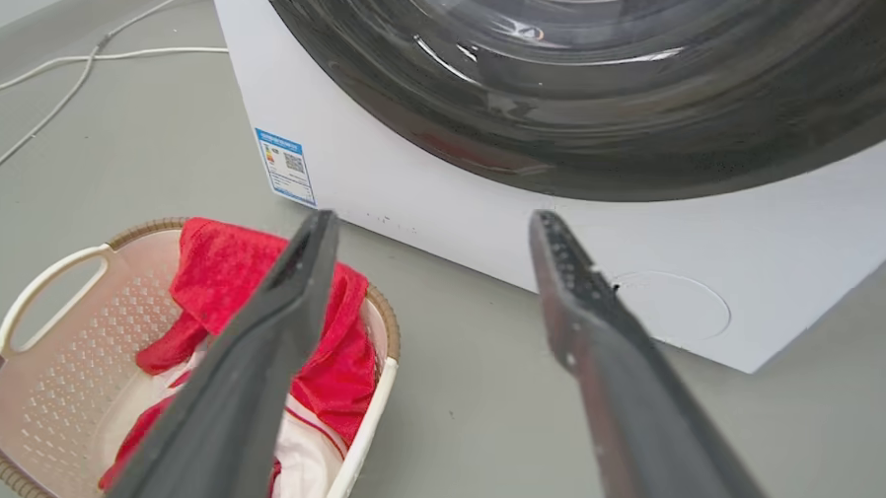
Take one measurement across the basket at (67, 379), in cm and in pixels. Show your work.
Actual size ≈ 23.7 cm
Opposite edges: (8, 486), (155, 221)
Size in the image = √((155 - 8)² + (486 - 221)²) = 303 px
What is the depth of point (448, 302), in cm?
60.8
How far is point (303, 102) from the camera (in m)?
0.523
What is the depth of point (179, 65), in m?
1.004
